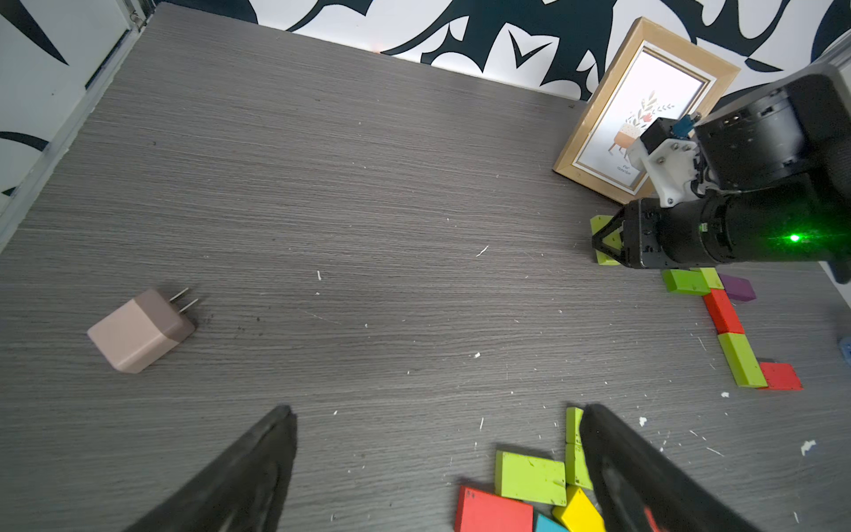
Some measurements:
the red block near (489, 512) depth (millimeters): 232
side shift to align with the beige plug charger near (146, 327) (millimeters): left 212
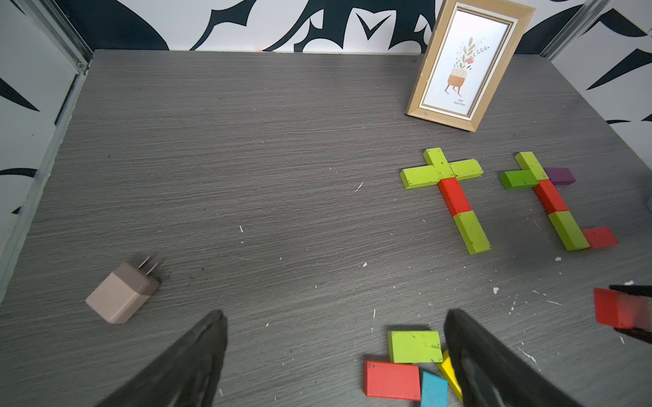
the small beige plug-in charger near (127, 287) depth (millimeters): 244
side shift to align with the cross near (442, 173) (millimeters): right 187
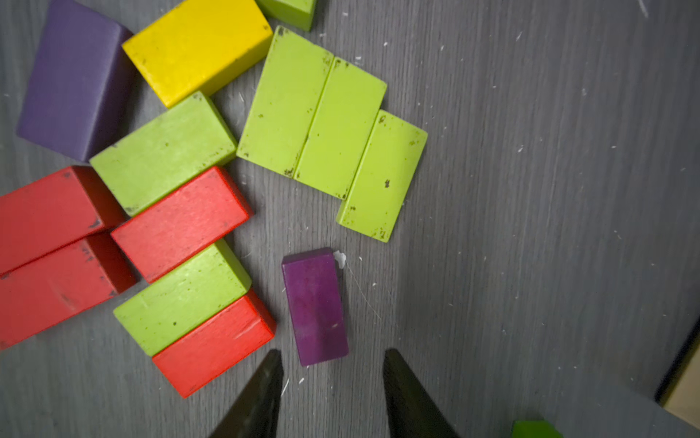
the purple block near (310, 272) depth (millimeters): 132
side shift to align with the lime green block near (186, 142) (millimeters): left 73
